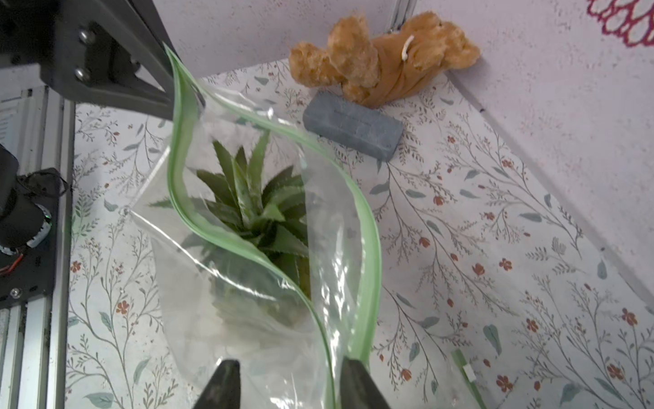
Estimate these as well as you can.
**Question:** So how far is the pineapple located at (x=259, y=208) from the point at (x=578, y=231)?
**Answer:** 50.8 centimetres

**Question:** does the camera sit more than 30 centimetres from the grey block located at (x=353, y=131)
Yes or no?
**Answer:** Yes

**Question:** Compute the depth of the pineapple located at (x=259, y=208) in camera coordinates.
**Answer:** 19.7 centimetres

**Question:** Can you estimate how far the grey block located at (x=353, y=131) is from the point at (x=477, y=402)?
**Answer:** 37.1 centimetres

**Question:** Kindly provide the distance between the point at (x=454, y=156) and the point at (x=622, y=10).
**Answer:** 24.5 centimetres

